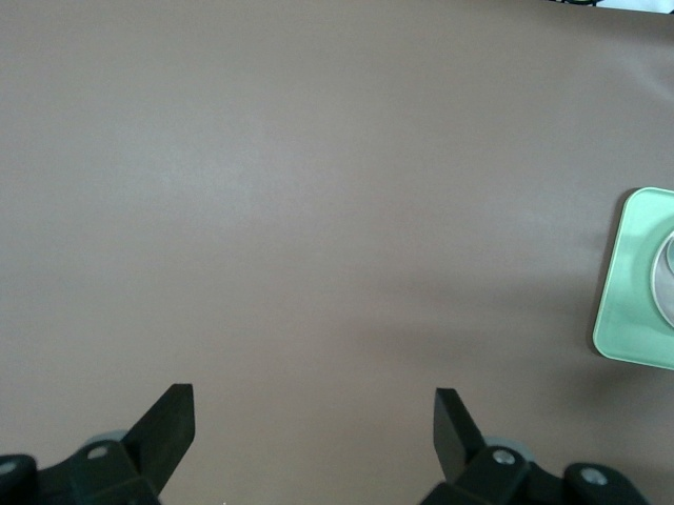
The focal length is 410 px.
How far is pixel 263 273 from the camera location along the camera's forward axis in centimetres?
62.8

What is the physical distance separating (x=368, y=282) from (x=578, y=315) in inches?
13.04

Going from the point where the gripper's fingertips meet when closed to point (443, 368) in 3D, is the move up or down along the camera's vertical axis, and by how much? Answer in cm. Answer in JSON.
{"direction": "down", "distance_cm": 11.2}

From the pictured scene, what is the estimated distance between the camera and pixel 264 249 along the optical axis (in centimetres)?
62.6

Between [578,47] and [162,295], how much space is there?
28.88 inches

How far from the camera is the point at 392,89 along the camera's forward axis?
0.610 m

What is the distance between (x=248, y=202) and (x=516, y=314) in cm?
44.7

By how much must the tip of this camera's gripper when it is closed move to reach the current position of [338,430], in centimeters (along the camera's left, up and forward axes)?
(-0.8, -21.3, 47.9)

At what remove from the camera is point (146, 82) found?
2.004ft

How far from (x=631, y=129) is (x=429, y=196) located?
0.321 m

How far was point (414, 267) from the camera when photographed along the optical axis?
2.053 ft

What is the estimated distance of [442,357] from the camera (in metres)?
0.634

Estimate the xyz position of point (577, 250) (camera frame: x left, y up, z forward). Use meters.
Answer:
(-0.364, 0.009, 0.623)

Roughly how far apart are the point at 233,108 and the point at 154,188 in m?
0.171

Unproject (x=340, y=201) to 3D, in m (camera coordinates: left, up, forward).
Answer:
(-0.001, 0.084, 0.620)

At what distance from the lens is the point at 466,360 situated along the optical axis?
0.634 meters

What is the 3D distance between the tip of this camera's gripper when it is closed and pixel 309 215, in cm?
47.6

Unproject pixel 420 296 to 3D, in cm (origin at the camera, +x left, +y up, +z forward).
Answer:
(-12.4, -6.0, 62.8)

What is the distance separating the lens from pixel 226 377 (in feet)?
2.096

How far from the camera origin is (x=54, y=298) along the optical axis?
0.633 m

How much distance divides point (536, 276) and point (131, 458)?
0.629 meters

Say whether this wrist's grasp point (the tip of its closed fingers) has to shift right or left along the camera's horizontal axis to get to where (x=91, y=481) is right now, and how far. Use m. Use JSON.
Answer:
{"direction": "left", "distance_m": 0.047}
